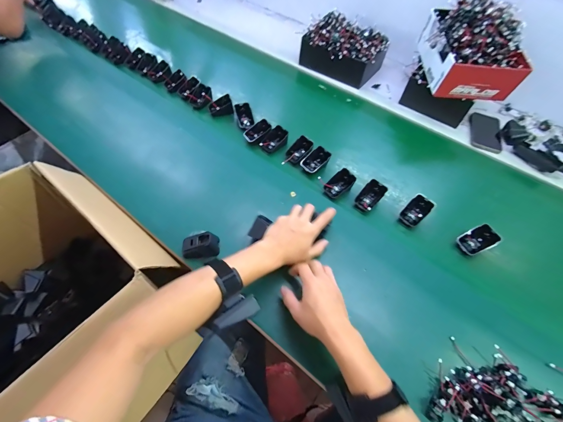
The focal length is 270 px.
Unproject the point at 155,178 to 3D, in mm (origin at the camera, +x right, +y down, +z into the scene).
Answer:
(-296, -76, 631)

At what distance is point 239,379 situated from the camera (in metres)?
0.524

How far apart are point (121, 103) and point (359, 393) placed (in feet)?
2.865

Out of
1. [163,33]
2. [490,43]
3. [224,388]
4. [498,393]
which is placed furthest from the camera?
[163,33]

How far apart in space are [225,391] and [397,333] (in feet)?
1.089

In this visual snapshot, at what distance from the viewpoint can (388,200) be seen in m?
0.618

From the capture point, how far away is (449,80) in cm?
65.6

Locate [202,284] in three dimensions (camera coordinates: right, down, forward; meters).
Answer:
(-0.109, 0.101, 0.372)

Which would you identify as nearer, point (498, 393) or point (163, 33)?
point (498, 393)

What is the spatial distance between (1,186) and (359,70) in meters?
0.918

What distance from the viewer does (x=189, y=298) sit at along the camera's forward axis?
1.158 feet

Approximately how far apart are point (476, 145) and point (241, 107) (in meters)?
0.644

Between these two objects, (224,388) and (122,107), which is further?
(122,107)

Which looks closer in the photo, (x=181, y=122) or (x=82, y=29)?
(x=181, y=122)

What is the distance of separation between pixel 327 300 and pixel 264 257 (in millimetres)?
119

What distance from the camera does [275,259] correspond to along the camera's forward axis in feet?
1.464

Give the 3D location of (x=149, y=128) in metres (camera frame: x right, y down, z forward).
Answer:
(-0.338, -0.213, 0.694)

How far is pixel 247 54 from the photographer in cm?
135.2

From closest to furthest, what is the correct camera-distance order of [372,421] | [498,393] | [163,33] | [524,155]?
[372,421] → [498,393] → [524,155] → [163,33]

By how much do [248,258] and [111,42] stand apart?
0.910 metres

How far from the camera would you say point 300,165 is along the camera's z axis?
64.1 cm

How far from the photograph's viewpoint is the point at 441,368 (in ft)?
1.378

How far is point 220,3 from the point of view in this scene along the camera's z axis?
1156 mm
